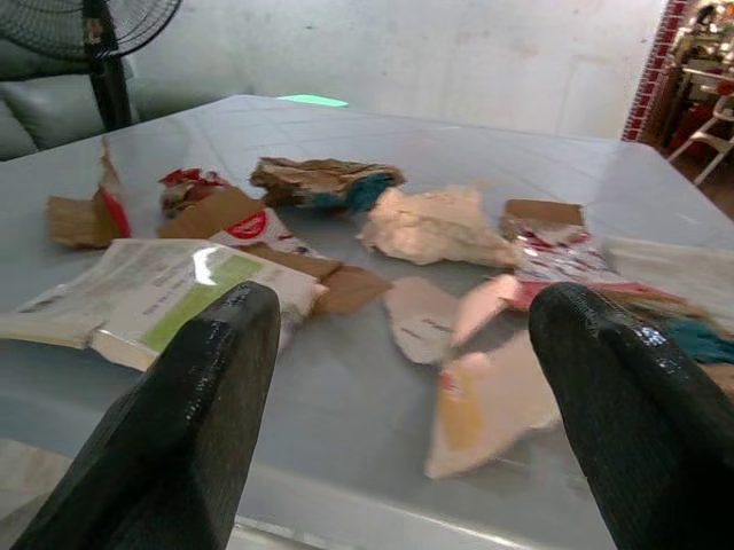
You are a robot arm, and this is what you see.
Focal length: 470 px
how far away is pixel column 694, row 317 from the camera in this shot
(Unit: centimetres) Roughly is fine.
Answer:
Depth: 24 centimetres.
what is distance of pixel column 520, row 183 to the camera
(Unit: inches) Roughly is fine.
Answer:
21 inches, roughly.
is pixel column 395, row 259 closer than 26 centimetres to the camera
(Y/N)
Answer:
N
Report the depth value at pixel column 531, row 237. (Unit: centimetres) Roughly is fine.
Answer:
Maybe 37 centimetres.
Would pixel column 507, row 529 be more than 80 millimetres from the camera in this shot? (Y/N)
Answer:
Y
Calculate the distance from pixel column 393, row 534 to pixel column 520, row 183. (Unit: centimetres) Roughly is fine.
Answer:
Just about 45 centimetres.
